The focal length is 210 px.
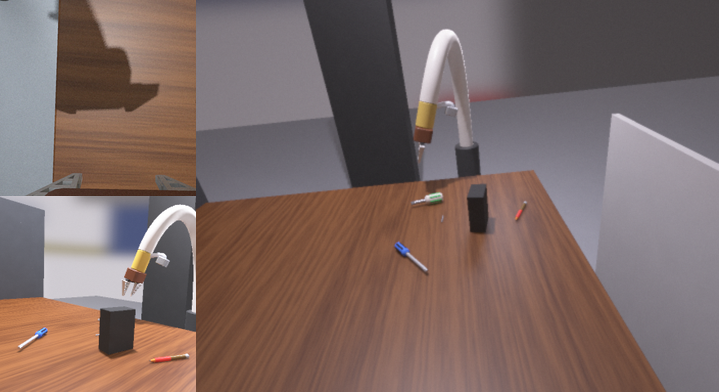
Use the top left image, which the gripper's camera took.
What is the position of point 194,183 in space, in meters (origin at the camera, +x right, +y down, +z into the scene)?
(0.125, 0.111, 0.267)

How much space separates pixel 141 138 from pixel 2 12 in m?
0.715

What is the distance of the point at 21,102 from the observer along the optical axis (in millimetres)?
866

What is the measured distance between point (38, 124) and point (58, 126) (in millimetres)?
726

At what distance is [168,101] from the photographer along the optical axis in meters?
0.219

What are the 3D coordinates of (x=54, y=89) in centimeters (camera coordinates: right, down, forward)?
(-17.7, -3.6, 85.3)

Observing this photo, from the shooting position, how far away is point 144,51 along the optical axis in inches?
7.76

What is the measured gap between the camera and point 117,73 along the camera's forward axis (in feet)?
0.668

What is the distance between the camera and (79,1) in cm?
17.7

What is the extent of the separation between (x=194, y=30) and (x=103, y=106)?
11.4 centimetres

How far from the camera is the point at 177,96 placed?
217 mm

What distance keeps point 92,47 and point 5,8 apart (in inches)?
26.60

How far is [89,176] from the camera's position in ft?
0.824

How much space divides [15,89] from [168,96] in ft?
2.445

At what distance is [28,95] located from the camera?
2.806 ft

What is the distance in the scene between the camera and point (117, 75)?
0.204 meters

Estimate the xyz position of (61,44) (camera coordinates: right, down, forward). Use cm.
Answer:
(-3.4, -4.9, 19.0)
